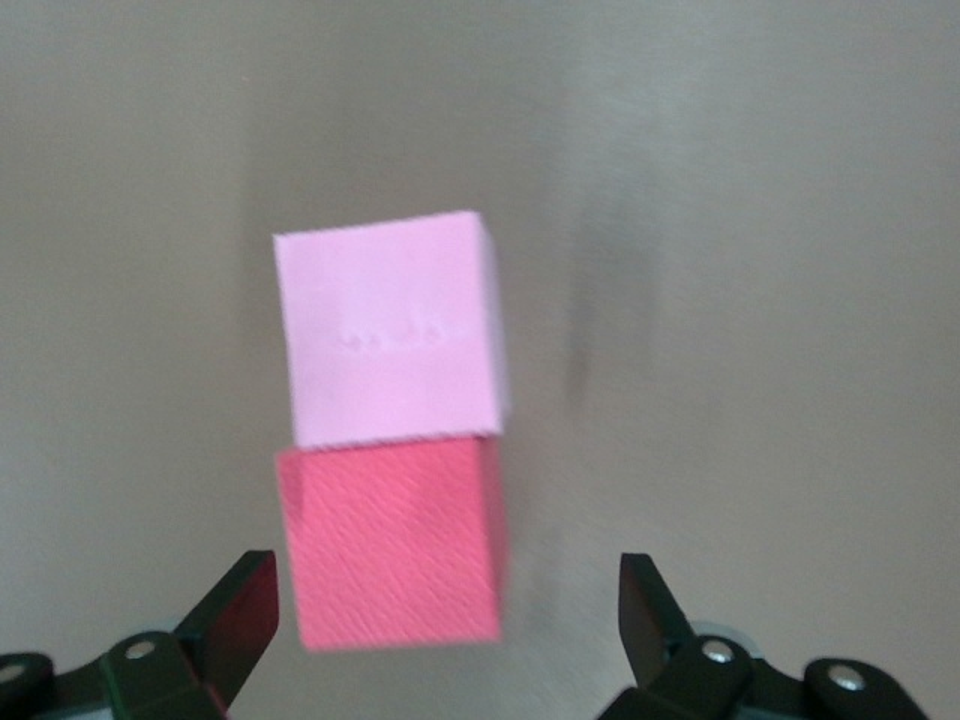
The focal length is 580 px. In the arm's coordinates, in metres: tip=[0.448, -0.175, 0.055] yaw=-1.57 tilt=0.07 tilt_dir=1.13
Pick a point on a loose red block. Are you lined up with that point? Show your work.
Loose red block: at (390, 543)
Spot straight below the gripper: (449, 581)
Gap right in the image ~ -0.017 m
Gap up in the image ~ 0.011 m
Image right, in the arm's axes = (cos(yaw), sin(yaw)) = (cos(-1.57), sin(-1.57)) = (0.001, -1.000)
Image up, in the arm's axes = (-sin(yaw), cos(yaw)) = (1.000, 0.001)
Move = gap right * image right + gap up * image up = -0.017 * (0.001, -1.000) + 0.011 * (1.000, 0.001) = (0.011, 0.017) m
Target = tip + move = (0.448, -0.175) + (0.011, 0.017) = (0.459, -0.158) m
Distance to move = sqrt(0.011**2 + 0.017**2) = 0.02025 m
Lined up (within 0.02 m)? 0.02025 >= 0.02, so no
